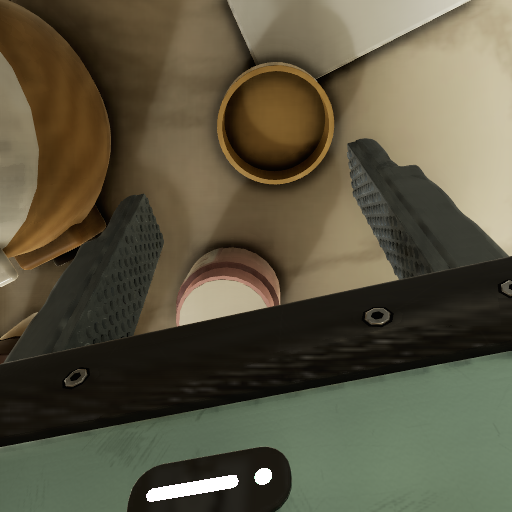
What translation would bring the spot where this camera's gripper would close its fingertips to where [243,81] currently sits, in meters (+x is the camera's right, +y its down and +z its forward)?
(-0.004, -0.060, 0.032)

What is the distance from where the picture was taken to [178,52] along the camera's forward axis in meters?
0.240

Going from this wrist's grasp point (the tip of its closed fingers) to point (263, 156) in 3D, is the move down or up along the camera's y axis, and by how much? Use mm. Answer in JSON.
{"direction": "up", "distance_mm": 31}

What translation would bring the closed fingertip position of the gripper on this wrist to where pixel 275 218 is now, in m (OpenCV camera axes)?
(0.014, 0.003, 0.080)

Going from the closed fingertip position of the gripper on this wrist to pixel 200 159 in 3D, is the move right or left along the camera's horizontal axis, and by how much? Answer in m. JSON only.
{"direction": "left", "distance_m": 0.030}

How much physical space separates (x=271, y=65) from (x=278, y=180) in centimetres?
5.8

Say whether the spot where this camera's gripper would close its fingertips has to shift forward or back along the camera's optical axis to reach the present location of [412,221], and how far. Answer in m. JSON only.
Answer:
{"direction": "back", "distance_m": 0.072}

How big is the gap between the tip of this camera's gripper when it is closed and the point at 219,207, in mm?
82

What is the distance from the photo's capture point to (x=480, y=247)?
0.094 metres

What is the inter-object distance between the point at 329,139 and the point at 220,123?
57 millimetres

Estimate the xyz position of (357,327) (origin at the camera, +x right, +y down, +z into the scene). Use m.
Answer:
(0.016, 0.011, 0.068)

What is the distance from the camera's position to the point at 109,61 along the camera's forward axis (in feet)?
0.796

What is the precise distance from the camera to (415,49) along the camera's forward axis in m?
0.233

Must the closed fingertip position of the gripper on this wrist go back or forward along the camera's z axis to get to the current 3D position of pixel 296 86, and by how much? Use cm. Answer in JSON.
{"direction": "forward", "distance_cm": 4.7}

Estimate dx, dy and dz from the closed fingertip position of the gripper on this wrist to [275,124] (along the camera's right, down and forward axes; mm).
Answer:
(13, -46, 57)

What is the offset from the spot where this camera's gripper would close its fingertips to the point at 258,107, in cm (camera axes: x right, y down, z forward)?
(0.4, -5.4, 5.3)

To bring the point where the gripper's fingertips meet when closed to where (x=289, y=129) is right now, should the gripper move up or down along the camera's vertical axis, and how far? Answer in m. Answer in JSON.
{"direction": "up", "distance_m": 0.044}

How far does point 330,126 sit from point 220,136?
0.186ft

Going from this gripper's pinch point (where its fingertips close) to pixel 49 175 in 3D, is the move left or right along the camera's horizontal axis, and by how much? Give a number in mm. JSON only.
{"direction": "left", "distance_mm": 84}

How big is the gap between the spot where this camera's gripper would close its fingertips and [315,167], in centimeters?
6.6
